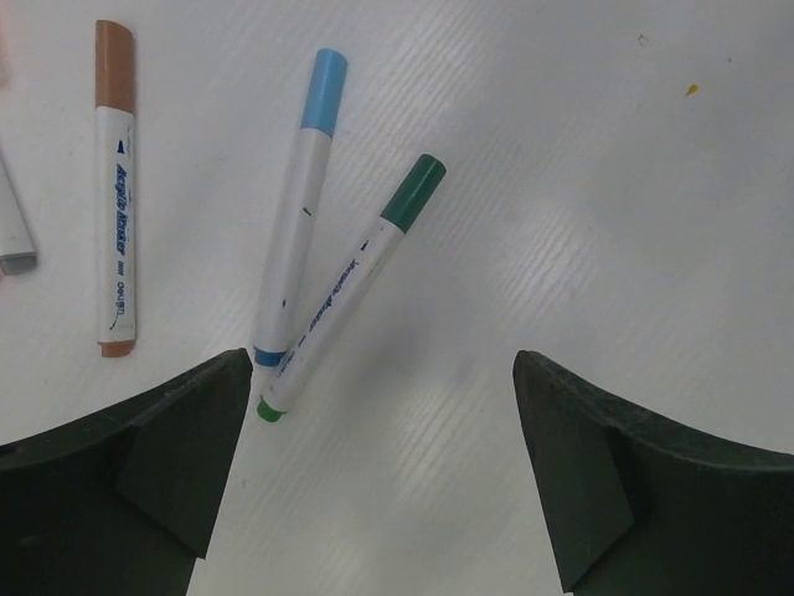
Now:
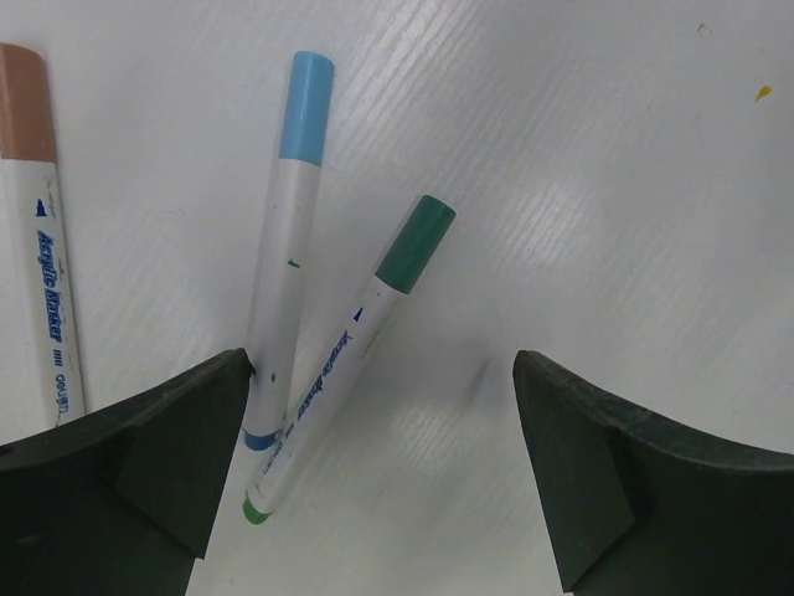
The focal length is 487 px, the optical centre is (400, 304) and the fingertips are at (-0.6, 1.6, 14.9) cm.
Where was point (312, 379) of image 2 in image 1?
[322, 299]
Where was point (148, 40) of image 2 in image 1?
[210, 29]
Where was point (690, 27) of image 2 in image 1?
[632, 38]
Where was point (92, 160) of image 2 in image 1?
[161, 115]
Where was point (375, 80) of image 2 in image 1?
[385, 65]
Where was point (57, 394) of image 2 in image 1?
[117, 298]
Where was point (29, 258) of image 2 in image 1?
[108, 185]
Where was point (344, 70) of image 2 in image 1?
[357, 61]
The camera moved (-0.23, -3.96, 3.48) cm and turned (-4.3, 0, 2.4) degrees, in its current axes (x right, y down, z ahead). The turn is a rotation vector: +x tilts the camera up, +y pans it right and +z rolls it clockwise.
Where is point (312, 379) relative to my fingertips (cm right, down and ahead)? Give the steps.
Same point in image 1: (322, 299)
Lens distortion: small
Without the rotation = (322, 299) rotated by (4.3, 0, -2.4) degrees = (321, 266)
Parallax in y = 266 - 379 = -113 px
Pixels from centre = 266 - 304 = -38 px
Depth = (focal length * move down - pixels from centre * move ahead) / parallax = (487 * (-3.96) - (-38) * 3.48) / (-113) = (-1928.52 - (-132.24)) / (-113) = -1796.28 / (-113) = 15.9 cm
Right of the camera = (x - centre x) * depth / focal length = (312 - 400) * 15.9 / 487 = -2.9 cm
Down from the camera = (y - centre y) * depth / focal length = (379 - 304) * 15.9 / 487 = 2.4 cm
Offset = (right, down, depth) - fingertips = (-2.9, 2.4, 15.9) - (-0.6, 1.6, 14.9) = (-2.3, 0.8, 1.0) cm
Would closing now pinch that exact spot? maybe
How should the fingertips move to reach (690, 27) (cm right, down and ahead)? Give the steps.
Same point in image 1: (632, 38)
Lens distortion: small
Without the rotation = (632, 38) rotated by (4.3, 0, -2.4) degrees = (630, -22)
Parallax in x = 630 - 690 = -60 px
Pixels from centre = 630 - 400 = 230 px
Depth = (focal length * move right - pixels from centre * move ahead) / parallax = (487 * (-0.23) - 230 * 3.48) / (-60) = (-112.01 - 800.4) / (-60) = -912.41 / (-60) = 15.2 cm
Right of the camera ≈ 9.2 cm
Down from the camera ≈ -8.8 cm
Offset = (right, down, depth) - fingertips = (9.2, -8.8, 15.2) - (-0.6, 1.6, 14.9) = (9.8, -10.4, 0.3) cm
Would closing now pinch that exact spot? no
